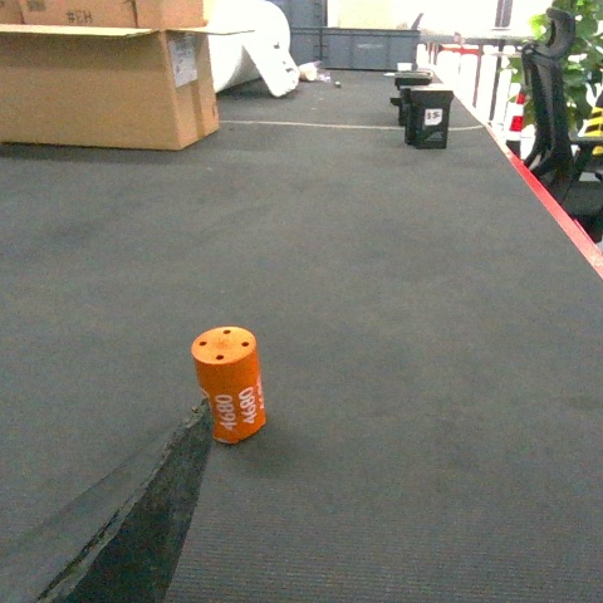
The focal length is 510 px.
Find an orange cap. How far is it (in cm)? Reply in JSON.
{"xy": [226, 357], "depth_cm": 34.8}
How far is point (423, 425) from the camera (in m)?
0.41
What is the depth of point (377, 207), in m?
0.87
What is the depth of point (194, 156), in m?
1.12
